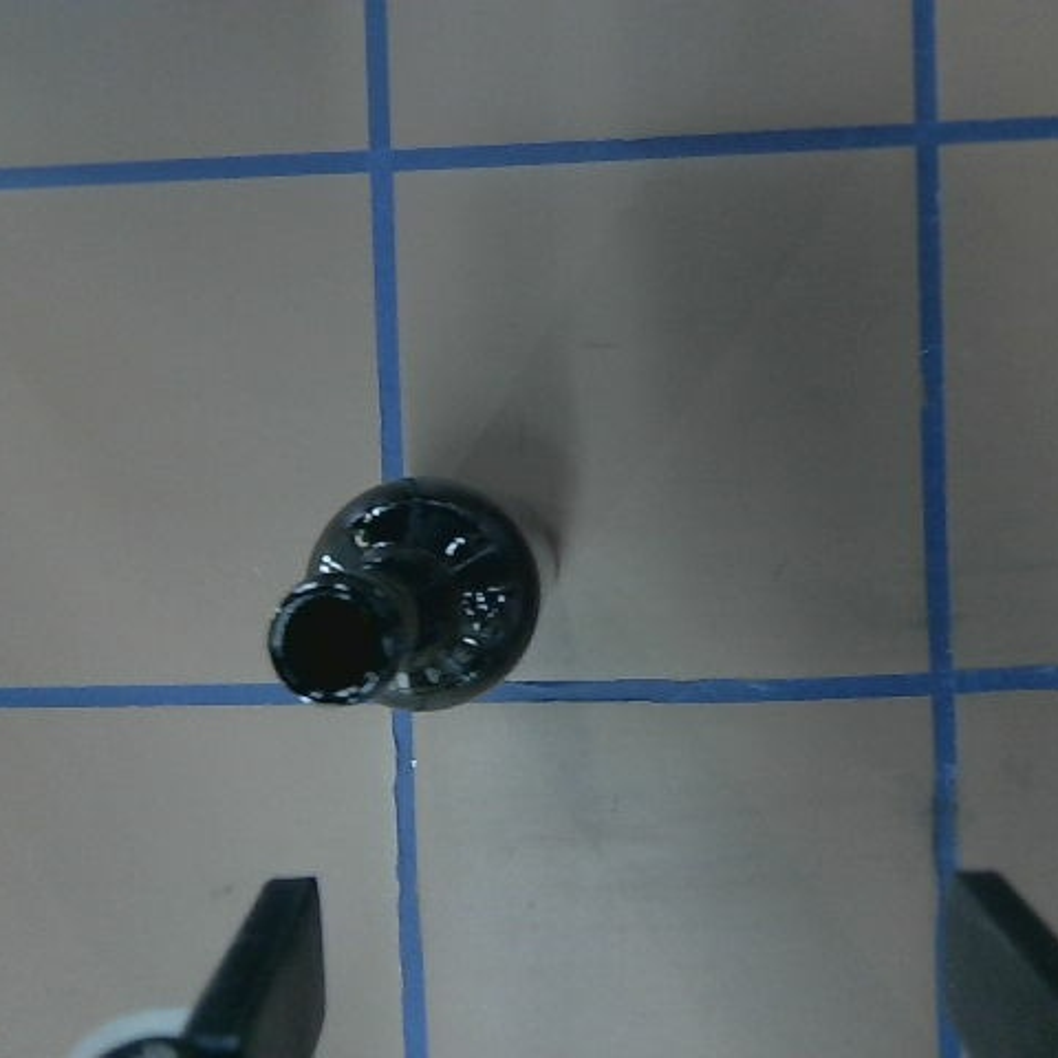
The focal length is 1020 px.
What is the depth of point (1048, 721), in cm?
45.2
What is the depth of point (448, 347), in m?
0.461
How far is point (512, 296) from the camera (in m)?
0.458
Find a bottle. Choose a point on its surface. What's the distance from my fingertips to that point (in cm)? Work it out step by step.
Where the fingertips would meet: at (624, 898), depth ≈ 16.0 cm
Bottle: at (415, 605), depth ≈ 24.5 cm
Ahead = object depth - fingertip depth = 24.5 - 16.0 = 8.5 cm
Right of the fingertips ≈ -4.4 cm
Down from the fingertips ≈ -4.0 cm
Total distance = √(ahead² + right² + down²) = √(8.5² + (-4.4)² + (-4.0)²) = 10.4 cm
